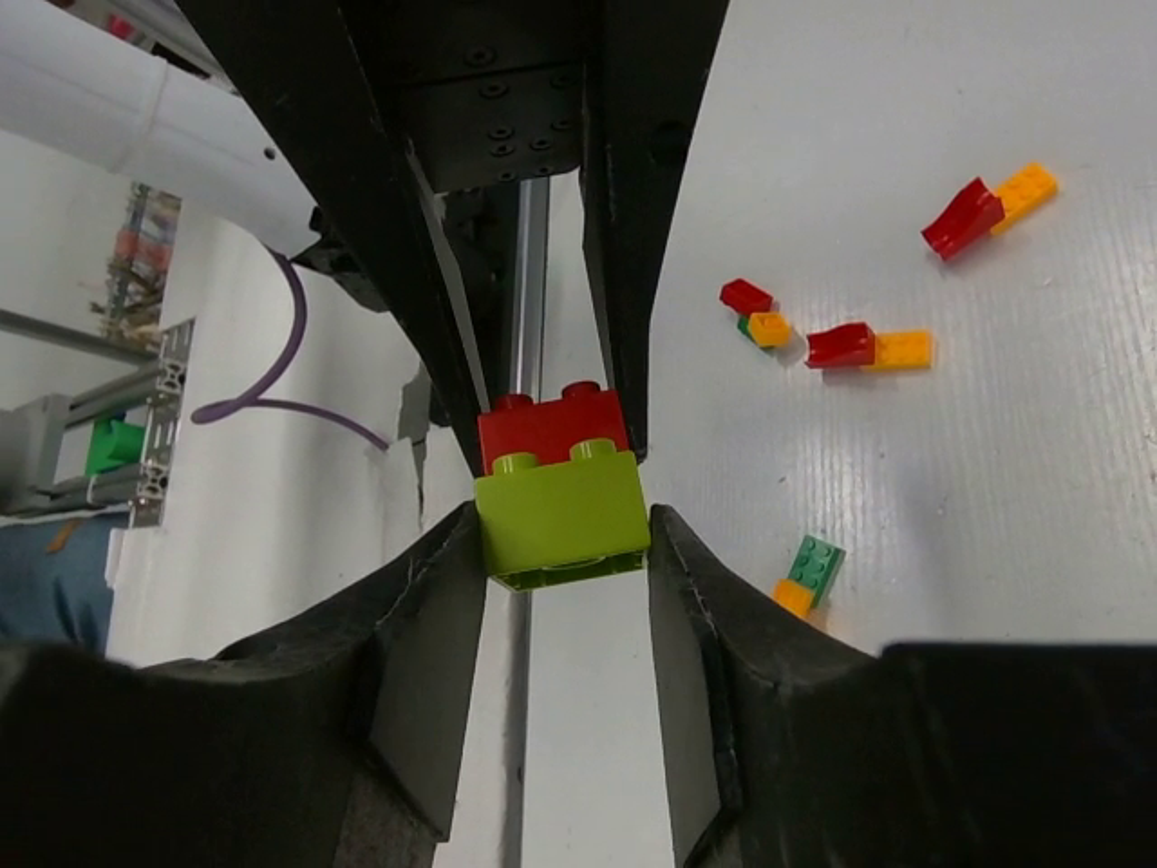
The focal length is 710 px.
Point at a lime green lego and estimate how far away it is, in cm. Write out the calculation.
Pixel: (561, 523)
Endpoints: (483, 528), (641, 500)
Span in pixels = √((641 − 483)² + (528 − 500)²) = 160 px
Actual span ≈ 3.0 cm
Depth = focal length × actual span / span in pixels = 710 × 3.0 / 160 = 13.3 cm
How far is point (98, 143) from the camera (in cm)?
32.9
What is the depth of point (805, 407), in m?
0.37
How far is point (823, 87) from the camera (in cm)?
40.5
